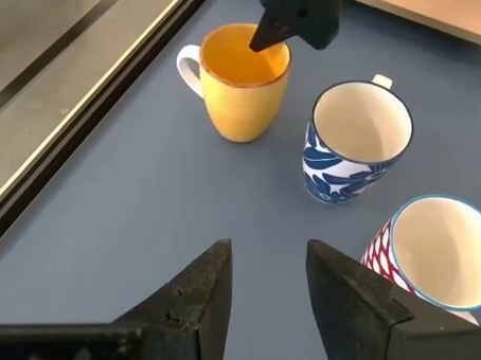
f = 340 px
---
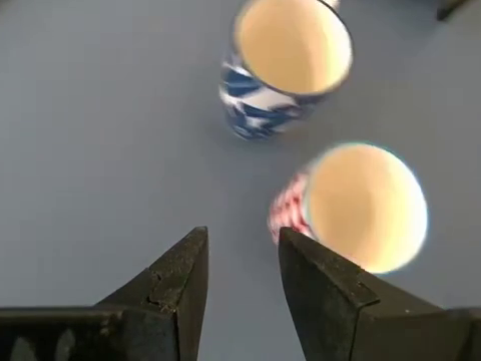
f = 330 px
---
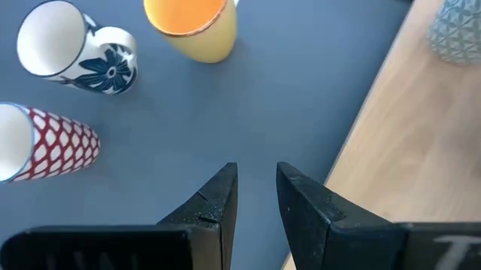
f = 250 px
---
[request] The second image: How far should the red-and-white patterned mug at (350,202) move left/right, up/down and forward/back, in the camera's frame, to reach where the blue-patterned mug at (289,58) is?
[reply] Left 0.051 m; up 0.112 m; back 0.006 m.
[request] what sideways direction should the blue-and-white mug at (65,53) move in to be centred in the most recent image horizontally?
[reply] Right.
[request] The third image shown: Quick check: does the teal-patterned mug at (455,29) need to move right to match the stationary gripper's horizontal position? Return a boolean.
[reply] False
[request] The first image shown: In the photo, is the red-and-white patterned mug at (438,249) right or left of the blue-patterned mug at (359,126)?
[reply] Right.
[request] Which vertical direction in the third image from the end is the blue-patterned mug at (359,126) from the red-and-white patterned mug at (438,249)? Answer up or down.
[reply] Up.
